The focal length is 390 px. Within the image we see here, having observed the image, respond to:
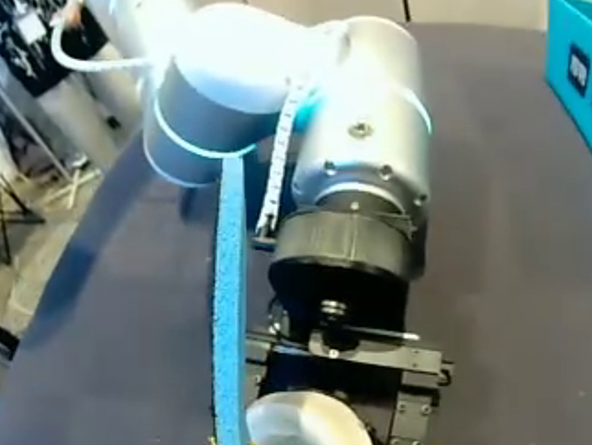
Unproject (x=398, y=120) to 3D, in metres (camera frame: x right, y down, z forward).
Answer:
(0.070, -0.071, 0.252)

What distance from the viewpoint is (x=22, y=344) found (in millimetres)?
337

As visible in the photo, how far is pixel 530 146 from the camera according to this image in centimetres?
37.7

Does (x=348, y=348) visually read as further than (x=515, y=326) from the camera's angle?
No

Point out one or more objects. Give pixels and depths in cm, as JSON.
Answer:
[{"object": "insole", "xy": [228, 315], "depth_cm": 8.9}]

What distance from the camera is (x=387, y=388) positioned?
0.787ft

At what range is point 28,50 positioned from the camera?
1.053 meters

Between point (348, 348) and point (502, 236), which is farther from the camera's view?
point (502, 236)

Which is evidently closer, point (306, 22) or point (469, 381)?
point (469, 381)

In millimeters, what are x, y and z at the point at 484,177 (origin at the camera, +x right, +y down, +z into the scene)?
(189, -53, 357)

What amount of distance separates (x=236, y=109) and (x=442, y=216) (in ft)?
0.651

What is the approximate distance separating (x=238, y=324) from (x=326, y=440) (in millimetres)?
79

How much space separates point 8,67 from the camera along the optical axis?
106.9 cm

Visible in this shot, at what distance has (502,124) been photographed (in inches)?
16.15

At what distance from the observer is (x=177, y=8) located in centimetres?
33.0

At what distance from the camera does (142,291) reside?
0.348 metres

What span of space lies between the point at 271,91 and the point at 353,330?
16.6cm

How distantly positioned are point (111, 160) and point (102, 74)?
1.310 feet
